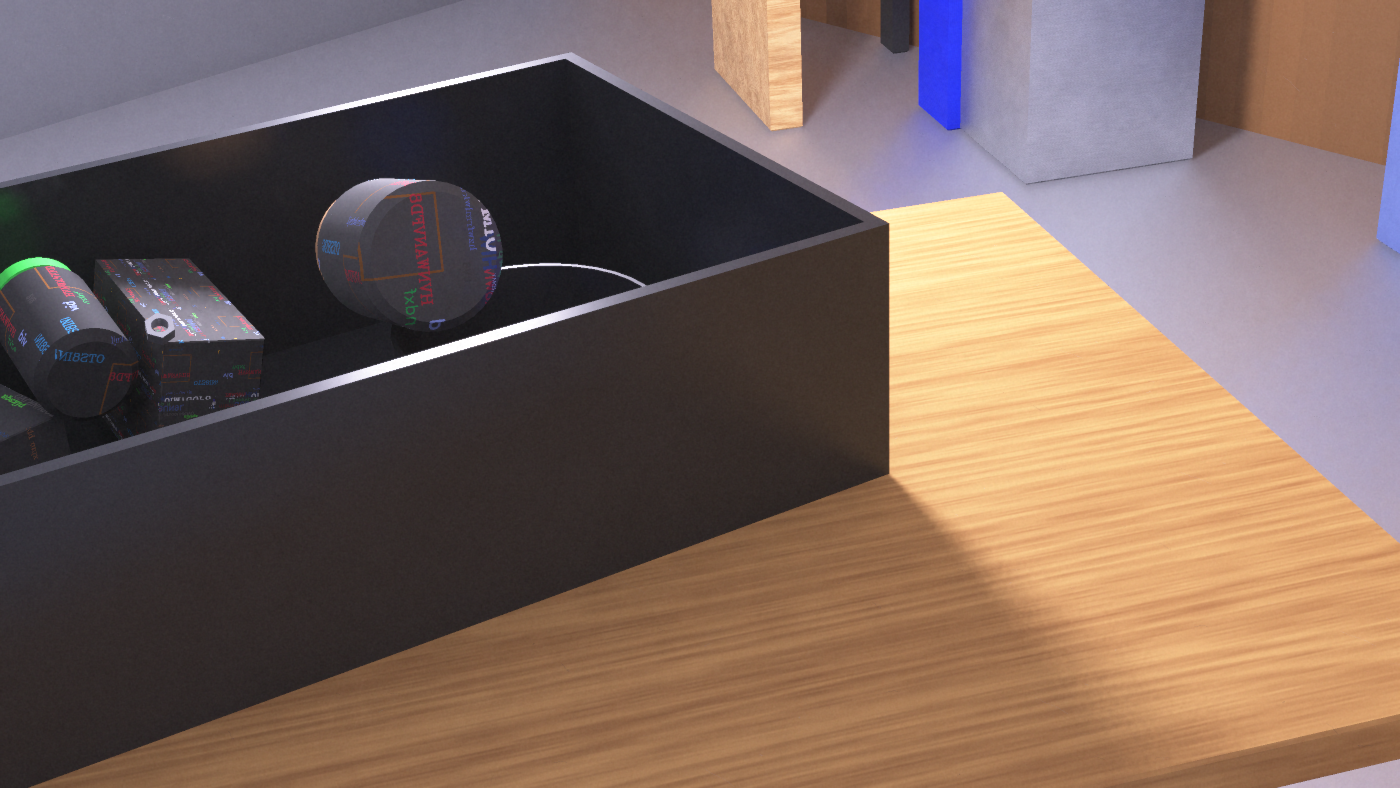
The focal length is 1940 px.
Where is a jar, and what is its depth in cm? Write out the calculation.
Location: (64, 341)
Opposite edges: (18, 370), (103, 307)
Apparent span = sqrt((103 - 18)**2 + (370 - 307)**2) = 106 px
True span ~ 6.1 cm
Depth = focal length * true span / apparent span = 1940 * 6.1 / 106 = 111.6 cm
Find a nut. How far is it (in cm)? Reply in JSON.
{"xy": [156, 322], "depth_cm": 116.9}
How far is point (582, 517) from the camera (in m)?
1.099
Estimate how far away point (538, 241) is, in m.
1.476
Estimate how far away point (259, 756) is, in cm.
99.4
